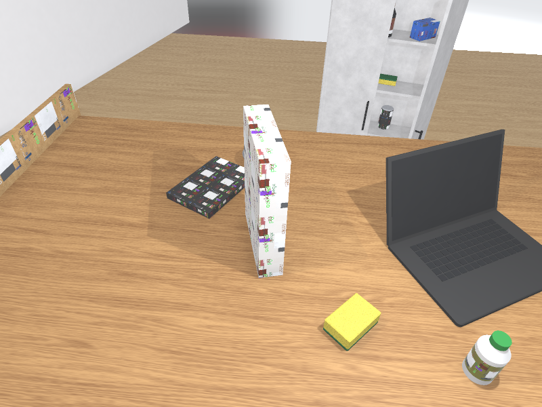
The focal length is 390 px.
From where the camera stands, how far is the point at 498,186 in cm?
101.9

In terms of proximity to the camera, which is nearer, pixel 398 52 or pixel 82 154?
pixel 82 154

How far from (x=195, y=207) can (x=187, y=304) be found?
285 mm

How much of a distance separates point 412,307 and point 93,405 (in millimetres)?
625

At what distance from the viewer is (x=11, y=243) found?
0.919m

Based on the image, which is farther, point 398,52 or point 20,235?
point 398,52

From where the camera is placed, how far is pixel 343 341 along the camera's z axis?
730 mm

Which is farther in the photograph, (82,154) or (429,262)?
(82,154)

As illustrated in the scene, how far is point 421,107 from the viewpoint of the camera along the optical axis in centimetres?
174.2

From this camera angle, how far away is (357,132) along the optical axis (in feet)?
7.134

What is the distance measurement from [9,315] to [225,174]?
0.599 metres

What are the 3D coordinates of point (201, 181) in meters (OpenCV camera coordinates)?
(-0.193, -0.061, 1.086)

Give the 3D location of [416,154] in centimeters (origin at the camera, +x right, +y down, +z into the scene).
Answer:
(32.8, -10.9, 88.1)

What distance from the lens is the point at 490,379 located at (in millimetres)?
681

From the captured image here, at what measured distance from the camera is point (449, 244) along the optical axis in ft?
3.083

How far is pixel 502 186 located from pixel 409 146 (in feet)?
0.983

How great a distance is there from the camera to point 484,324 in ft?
2.586
